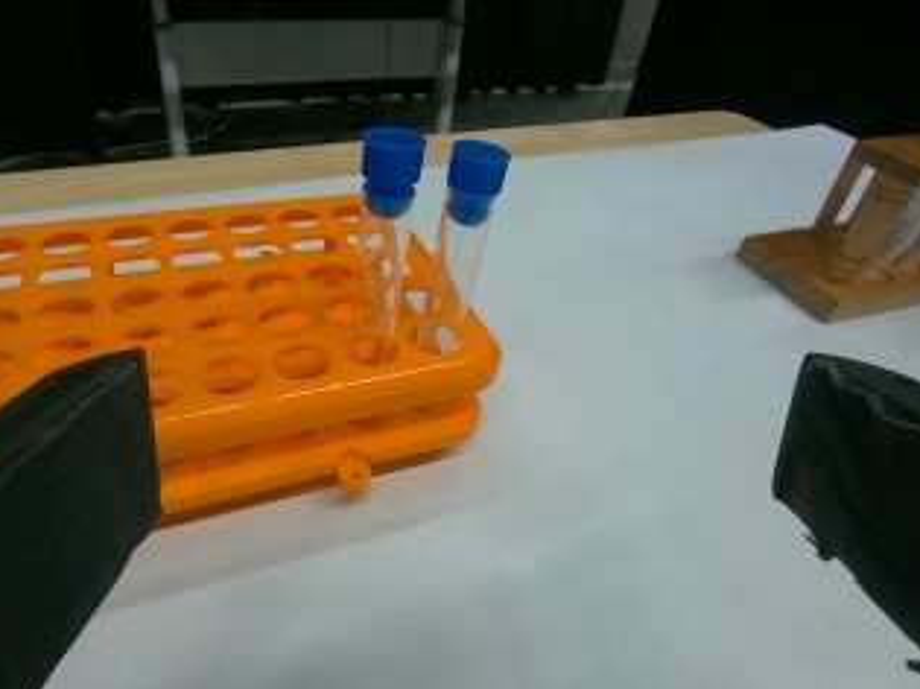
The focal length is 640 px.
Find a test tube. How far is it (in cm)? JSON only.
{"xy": [480, 159], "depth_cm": 16.7}
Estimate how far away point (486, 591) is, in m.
0.197
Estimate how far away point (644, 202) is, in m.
0.422
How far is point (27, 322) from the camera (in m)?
0.201
